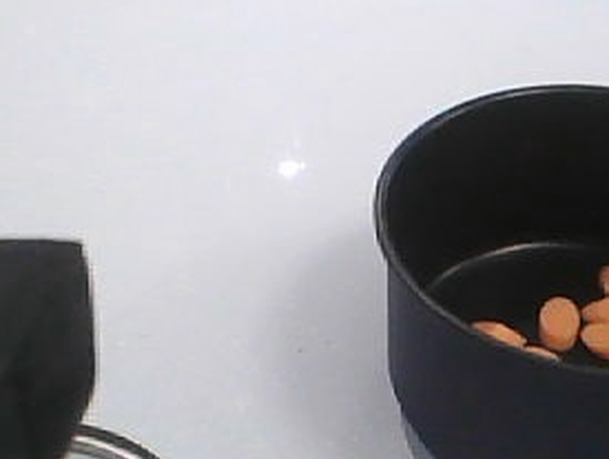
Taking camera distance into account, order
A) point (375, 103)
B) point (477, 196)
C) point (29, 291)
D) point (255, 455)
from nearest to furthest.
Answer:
point (29, 291) → point (255, 455) → point (477, 196) → point (375, 103)

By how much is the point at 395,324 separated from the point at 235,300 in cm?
10.2

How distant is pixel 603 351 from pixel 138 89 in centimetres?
31.8

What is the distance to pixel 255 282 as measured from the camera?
505 mm

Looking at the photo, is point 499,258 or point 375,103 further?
point 375,103

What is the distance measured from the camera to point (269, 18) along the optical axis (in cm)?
70.2

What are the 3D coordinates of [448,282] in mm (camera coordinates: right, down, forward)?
(65, 24, 494)

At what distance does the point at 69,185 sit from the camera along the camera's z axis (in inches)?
22.48

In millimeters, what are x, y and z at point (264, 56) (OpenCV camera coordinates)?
(-25, -105, 665)

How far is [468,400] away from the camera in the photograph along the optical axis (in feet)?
1.26

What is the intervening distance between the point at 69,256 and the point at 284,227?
433mm

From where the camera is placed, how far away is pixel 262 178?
56.5cm

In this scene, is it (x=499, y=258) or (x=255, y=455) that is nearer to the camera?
(x=255, y=455)

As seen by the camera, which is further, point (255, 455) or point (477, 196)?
point (477, 196)

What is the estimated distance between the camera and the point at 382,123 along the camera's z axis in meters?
0.60

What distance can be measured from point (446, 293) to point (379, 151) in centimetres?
11.6

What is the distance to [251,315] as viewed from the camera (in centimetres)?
48.9

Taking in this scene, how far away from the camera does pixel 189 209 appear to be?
549 mm

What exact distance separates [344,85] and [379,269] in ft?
0.54

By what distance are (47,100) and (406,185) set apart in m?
0.27

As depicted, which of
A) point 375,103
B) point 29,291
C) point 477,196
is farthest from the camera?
point 375,103

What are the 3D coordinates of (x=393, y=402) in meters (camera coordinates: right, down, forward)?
(0.036, 0.068, 0.448)

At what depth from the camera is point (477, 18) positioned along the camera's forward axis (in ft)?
2.27
